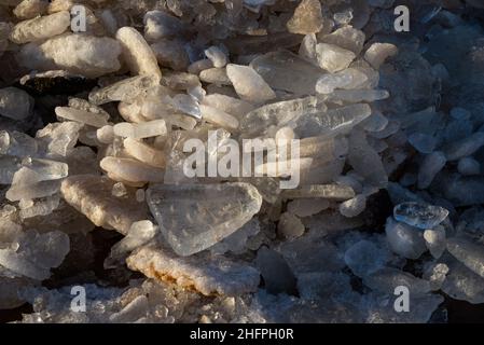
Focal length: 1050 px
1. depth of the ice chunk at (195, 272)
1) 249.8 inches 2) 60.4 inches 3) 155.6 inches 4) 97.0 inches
2
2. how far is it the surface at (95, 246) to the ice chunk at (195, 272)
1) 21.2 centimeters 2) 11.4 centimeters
1
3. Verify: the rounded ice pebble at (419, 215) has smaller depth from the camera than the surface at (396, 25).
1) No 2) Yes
2
